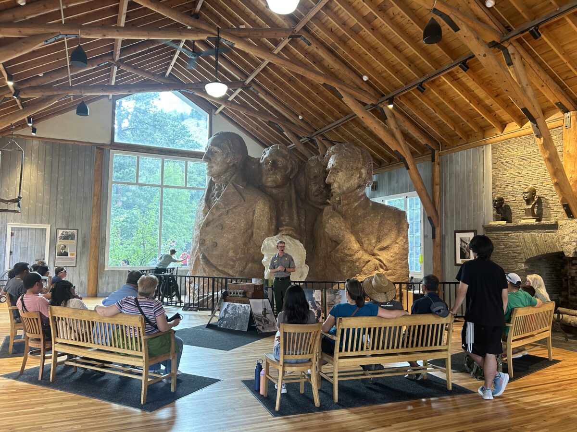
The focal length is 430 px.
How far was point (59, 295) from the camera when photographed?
176 inches

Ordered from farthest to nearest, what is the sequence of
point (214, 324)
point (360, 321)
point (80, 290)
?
point (80, 290) → point (214, 324) → point (360, 321)

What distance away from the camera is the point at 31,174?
12.6 meters

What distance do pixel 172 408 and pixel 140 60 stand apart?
11.1m

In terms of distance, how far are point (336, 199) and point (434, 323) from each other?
587 cm

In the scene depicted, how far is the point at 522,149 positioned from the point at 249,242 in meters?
6.26

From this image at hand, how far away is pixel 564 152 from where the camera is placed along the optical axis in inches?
313

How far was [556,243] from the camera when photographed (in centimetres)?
817

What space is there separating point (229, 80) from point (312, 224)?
5.41 m

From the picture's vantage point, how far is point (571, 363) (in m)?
5.42

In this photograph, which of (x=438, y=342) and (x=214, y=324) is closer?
(x=438, y=342)

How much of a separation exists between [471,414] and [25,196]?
13.0m

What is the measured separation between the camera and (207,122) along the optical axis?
15.2 m

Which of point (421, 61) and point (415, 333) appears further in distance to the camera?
point (421, 61)

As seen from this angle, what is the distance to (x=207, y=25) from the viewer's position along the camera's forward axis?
8.43 m

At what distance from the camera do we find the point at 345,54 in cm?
957

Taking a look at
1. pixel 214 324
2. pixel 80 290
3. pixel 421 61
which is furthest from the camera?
pixel 80 290

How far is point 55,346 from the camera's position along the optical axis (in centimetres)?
411

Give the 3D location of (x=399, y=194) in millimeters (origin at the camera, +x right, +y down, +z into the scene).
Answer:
(3276, -630, 12656)

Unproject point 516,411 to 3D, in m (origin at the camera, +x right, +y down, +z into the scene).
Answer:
(1.92, 1.64, 3.62)

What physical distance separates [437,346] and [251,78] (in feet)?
32.0

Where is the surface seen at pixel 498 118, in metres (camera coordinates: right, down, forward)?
(4.66, -2.16, 9.53)

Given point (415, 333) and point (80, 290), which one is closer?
point (415, 333)
